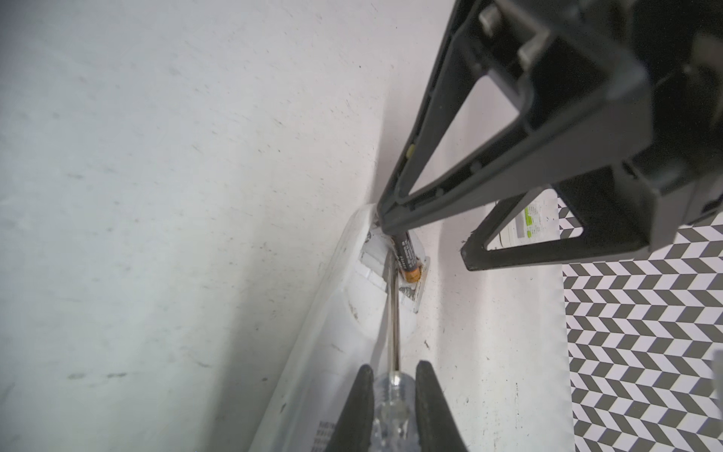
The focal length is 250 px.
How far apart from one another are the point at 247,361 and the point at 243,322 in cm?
1.3

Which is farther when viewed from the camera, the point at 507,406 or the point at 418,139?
the point at 507,406

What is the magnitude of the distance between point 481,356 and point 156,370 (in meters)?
0.212

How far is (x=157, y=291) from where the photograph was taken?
0.074 metres

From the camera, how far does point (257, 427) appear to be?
3.46 inches

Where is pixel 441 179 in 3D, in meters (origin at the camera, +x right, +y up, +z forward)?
(0.018, 0.018, 0.082)

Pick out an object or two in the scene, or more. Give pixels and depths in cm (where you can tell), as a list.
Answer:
- screwdriver (394,324)
- white remote control (332,353): 9.1 cm

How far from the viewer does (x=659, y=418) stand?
15.52 inches

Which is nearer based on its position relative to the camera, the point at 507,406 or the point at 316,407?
the point at 316,407

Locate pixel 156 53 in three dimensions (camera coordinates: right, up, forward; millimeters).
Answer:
(-74, 56, 82)

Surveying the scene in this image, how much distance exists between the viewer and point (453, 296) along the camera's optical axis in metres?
0.193

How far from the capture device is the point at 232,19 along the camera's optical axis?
100mm

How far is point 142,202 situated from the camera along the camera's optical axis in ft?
0.244

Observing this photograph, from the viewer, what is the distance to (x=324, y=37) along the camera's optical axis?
0.435 ft

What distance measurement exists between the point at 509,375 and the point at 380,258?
21.7 cm

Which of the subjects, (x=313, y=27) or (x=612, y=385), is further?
(x=612, y=385)

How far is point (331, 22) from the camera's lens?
0.453 feet

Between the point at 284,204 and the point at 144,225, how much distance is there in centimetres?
4.4
